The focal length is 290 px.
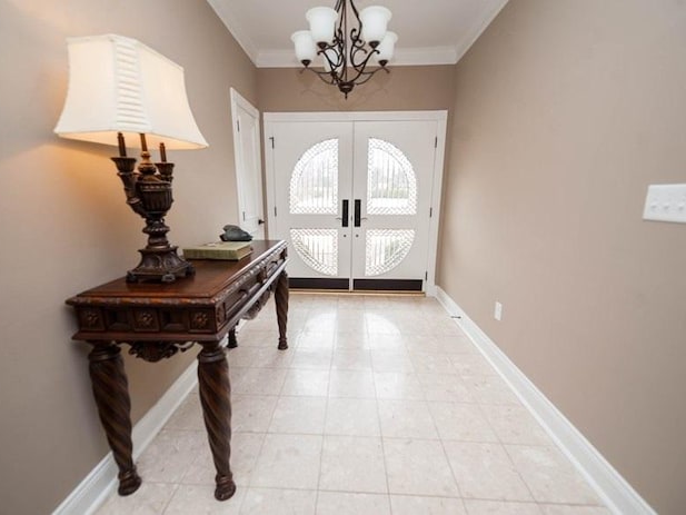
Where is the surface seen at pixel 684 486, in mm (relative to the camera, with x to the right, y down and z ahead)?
(1088, 730, 928)

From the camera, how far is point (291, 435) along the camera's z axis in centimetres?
145

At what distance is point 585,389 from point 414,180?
2.42 m

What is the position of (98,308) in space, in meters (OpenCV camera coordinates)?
(-0.84, 0.17, 0.96)

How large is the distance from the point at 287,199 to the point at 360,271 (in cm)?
121

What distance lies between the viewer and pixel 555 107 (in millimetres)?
1518

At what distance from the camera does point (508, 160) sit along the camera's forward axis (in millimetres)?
1974

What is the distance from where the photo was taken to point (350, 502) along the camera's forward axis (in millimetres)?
1140

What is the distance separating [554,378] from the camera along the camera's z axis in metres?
1.51

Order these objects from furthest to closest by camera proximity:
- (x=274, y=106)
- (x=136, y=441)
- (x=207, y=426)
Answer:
(x=274, y=106) → (x=136, y=441) → (x=207, y=426)

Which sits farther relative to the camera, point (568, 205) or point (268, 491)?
point (568, 205)

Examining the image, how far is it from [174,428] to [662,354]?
211 cm

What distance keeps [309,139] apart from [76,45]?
2.47m

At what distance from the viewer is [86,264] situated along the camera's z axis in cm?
107

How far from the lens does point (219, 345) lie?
1.03 meters

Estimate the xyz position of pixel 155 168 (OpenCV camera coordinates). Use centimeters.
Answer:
(-70, -33, 105)

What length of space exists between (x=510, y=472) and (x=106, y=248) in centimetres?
199

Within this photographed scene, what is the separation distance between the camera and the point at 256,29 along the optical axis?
252 cm

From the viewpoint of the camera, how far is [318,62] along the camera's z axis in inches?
116

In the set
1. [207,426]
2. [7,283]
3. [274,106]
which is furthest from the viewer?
[274,106]

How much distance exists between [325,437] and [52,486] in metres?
1.02

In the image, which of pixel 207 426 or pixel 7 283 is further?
pixel 207 426

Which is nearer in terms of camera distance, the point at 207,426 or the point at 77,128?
the point at 77,128
